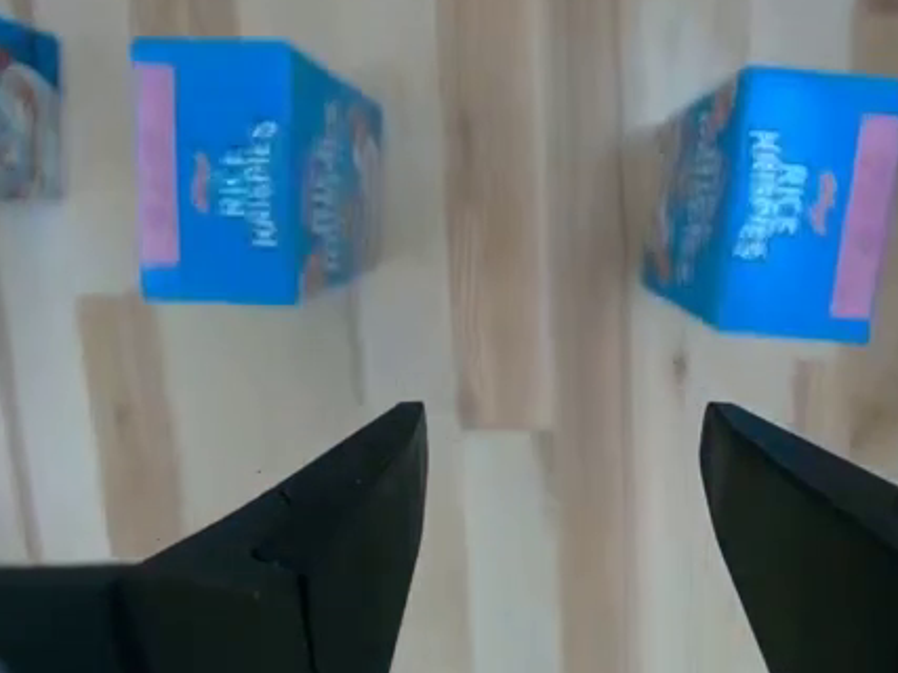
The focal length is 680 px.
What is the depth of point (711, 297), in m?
0.19
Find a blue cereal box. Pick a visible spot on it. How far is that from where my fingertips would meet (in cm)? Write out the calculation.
Where the fingertips would meet: at (570, 434), depth: about 10.9 cm
Blue cereal box: at (783, 148), depth: about 17.8 cm
Forward = object depth - fingertip depth = 17.8 - 10.9 = 6.9 cm
Right of the fingertips: about 6.3 cm
Down from the fingertips: about -6.3 cm
Distance = sqrt(forward^2 + right^2 + down^2) = sqrt(6.9^2 + 6.3^2 + (-6.3)^2) = 11.3 cm
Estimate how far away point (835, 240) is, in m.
0.18
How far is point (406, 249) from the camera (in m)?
0.31
